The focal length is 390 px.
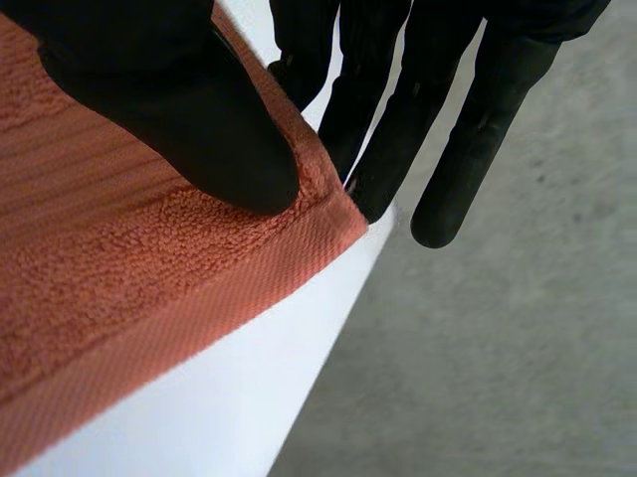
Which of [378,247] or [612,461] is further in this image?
[612,461]

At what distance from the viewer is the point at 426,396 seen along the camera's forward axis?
76.1 centimetres

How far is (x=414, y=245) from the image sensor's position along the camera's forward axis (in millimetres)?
643

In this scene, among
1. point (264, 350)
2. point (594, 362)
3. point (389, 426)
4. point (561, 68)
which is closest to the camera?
point (264, 350)

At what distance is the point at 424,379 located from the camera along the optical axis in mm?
746

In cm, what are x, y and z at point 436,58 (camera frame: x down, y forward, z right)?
(-5.5, 12.0, 3.7)

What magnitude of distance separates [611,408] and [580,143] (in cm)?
44.4

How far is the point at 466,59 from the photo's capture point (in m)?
0.51

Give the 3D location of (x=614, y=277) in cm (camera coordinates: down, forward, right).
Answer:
(6.0, 55.1, 42.5)

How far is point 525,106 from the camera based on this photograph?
1.664 feet

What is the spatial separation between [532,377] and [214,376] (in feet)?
2.09

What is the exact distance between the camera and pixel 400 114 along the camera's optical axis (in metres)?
0.13

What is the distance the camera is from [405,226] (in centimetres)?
63.5

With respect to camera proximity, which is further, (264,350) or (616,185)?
(616,185)

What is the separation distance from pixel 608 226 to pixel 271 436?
1.733 ft

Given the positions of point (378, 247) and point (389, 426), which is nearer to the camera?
point (378, 247)

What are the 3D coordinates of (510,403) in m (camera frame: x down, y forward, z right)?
(0.304, 0.698, 0.350)

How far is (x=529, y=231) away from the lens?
1.864ft

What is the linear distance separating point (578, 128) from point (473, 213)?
17.0 cm

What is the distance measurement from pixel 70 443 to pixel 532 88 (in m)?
0.57

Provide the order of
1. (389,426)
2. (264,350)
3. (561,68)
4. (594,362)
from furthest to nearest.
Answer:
(389,426), (594,362), (561,68), (264,350)

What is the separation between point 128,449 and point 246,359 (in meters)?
0.09

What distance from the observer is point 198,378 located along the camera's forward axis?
20.6 cm
